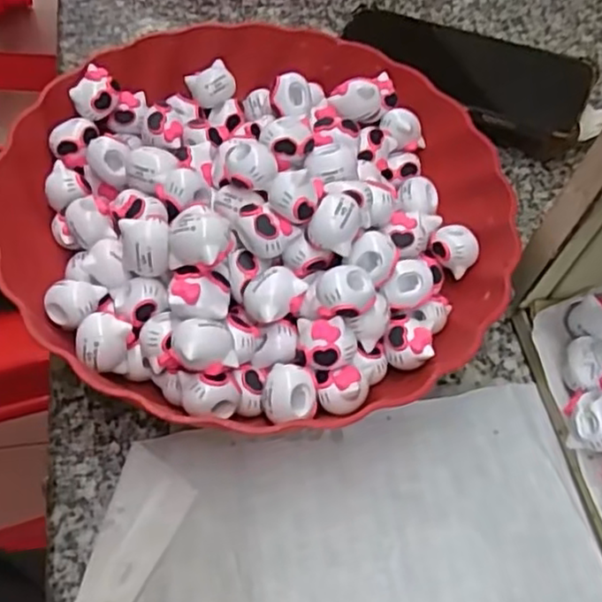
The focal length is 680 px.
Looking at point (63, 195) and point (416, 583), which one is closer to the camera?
point (416, 583)

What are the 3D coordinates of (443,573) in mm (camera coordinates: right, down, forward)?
(57, 110, 279)

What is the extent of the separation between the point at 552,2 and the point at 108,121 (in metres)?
0.375

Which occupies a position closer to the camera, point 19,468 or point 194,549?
point 194,549

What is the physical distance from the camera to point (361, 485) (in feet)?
0.963

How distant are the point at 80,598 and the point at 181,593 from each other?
0.039m

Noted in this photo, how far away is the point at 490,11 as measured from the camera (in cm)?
51.7

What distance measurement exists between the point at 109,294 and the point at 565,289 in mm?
212

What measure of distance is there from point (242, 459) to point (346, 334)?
0.070 metres

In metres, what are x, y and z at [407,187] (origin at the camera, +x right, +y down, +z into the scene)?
(0.057, -0.061, 0.368)

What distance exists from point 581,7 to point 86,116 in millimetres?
403

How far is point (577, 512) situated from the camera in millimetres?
300

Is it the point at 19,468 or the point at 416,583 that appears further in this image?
the point at 19,468

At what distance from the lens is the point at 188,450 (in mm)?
291

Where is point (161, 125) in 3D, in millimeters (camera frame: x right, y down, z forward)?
(-73, -91, 348)

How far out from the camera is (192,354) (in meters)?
0.257

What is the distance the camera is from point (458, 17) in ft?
1.674

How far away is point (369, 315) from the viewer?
292 mm

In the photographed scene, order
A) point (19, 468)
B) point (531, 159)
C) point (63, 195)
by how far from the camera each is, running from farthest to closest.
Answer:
point (19, 468) > point (531, 159) > point (63, 195)

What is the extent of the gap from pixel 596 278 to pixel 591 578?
0.428 feet

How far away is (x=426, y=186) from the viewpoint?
1.220 ft

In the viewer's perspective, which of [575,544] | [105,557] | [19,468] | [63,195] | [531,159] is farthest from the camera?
[19,468]

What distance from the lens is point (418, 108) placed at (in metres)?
0.380
